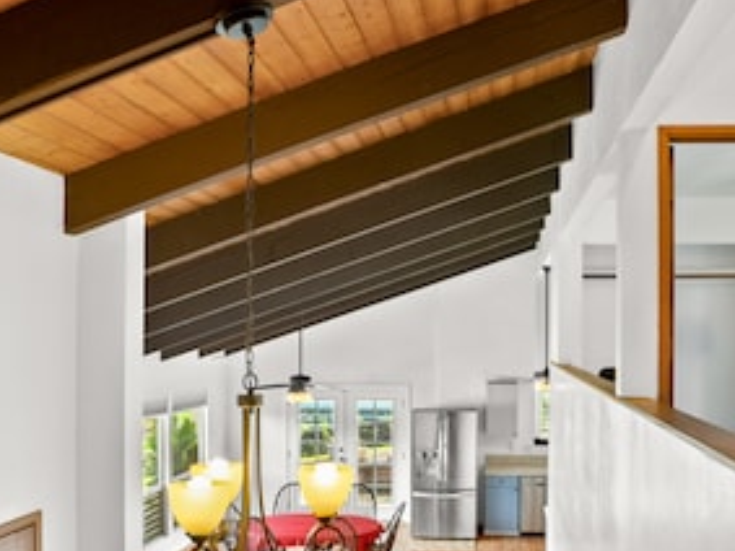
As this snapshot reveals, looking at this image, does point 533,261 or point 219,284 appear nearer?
point 219,284

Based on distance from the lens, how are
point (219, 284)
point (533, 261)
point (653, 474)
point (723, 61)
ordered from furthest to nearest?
point (533, 261)
point (219, 284)
point (723, 61)
point (653, 474)

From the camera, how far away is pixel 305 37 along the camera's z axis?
2780mm

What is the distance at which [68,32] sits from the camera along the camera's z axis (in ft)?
6.71

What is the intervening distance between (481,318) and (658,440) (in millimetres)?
8162

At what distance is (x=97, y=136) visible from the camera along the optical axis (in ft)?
10.6

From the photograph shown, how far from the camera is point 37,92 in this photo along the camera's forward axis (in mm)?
2098

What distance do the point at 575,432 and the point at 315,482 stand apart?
2.36m

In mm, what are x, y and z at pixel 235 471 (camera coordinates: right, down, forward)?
(-400, 605, 2743)

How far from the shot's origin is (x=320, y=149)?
4.15 metres

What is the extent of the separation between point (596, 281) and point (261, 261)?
4.45 metres

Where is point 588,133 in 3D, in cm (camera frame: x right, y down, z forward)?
(103, -65, 413)

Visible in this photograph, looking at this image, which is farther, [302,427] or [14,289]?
[302,427]

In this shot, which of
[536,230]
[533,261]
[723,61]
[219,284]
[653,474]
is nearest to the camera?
[653,474]

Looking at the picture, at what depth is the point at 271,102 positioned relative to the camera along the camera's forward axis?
10.6 feet

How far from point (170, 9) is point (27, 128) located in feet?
4.15

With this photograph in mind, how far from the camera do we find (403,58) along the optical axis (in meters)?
3.03

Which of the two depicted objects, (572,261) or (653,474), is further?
(572,261)

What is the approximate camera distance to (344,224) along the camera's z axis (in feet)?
16.9

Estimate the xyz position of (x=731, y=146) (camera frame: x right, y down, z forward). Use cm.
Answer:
(139, -49, 334)

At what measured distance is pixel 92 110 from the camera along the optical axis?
2.96 m

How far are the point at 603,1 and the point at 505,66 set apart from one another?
0.36 m

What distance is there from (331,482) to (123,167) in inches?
57.3
